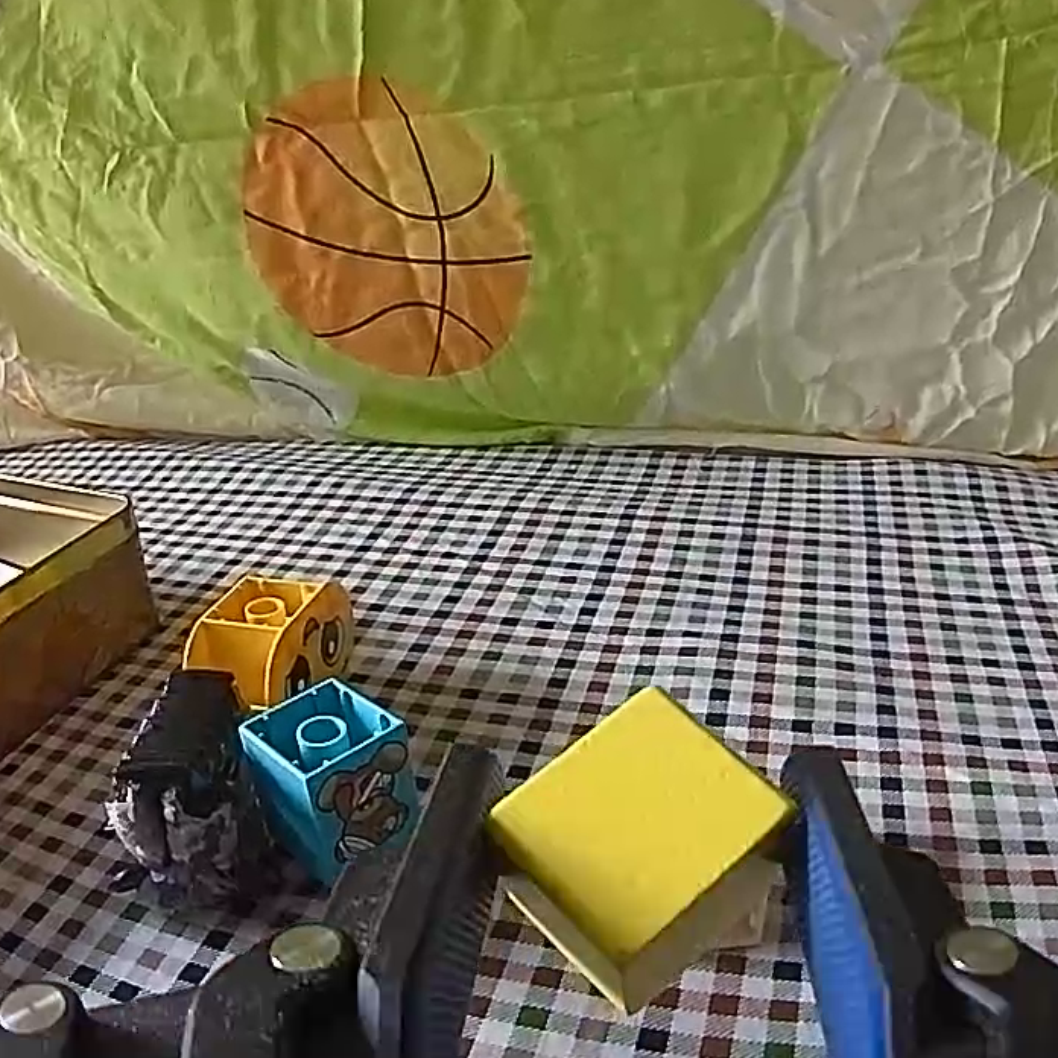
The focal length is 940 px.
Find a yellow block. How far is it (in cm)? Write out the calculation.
Position in the image: (645, 830)
Edges: (542, 928), (745, 766)
Apparent size = √((745 - 542)² + (928 - 766)²) = 260 px
Real size ≈ 3.1 cm
Depth = focal length × real size / apparent size = 940 × 3.1 / 260 = 11.2 cm
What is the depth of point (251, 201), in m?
0.44
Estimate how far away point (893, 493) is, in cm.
45.4
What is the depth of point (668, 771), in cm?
10.8
